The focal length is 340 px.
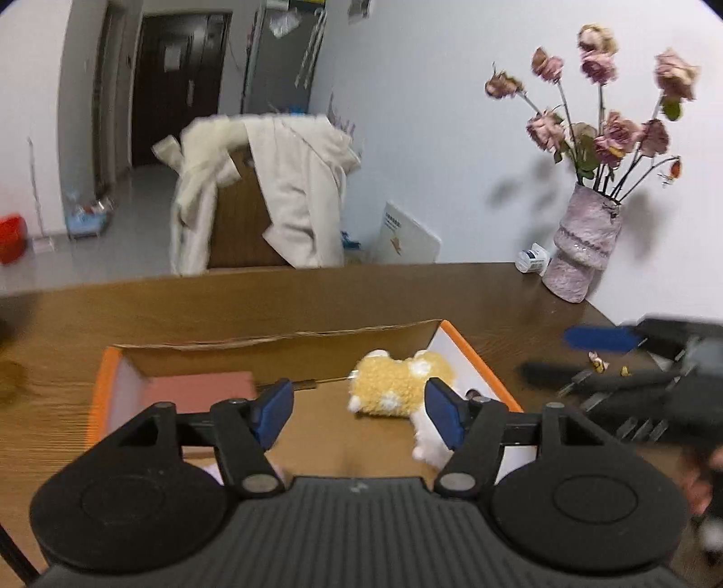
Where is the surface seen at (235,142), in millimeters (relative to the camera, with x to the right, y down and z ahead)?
(-352, -448, 830)

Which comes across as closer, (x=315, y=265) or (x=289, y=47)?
(x=315, y=265)

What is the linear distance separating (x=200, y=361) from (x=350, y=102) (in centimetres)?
196.2

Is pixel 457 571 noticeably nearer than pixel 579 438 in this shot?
Yes

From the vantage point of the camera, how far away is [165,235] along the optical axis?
2.134m

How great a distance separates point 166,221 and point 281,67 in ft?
5.122

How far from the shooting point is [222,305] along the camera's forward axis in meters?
0.422

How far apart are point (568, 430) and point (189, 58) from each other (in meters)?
4.730

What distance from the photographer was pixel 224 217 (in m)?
0.909

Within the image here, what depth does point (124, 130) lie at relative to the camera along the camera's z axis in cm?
301.9

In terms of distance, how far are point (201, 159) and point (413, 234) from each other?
0.840 metres

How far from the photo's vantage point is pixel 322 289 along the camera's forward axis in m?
0.499

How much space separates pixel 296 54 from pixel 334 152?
2081mm

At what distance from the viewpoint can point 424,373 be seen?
303mm

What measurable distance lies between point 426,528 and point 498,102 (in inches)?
42.73

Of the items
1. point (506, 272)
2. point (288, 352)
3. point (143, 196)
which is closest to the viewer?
point (288, 352)

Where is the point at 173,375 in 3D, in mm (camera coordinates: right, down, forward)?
(-169, 67, 268)

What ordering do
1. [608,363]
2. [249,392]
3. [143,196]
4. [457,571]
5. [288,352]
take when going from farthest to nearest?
[143,196], [608,363], [288,352], [249,392], [457,571]

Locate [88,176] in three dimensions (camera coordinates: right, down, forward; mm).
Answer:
(-2459, -1130, 2146)

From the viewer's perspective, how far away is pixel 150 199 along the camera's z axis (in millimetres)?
2684

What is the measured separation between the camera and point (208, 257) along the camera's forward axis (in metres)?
0.934

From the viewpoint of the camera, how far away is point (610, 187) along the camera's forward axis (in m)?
0.522

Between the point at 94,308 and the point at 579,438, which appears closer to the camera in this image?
the point at 579,438
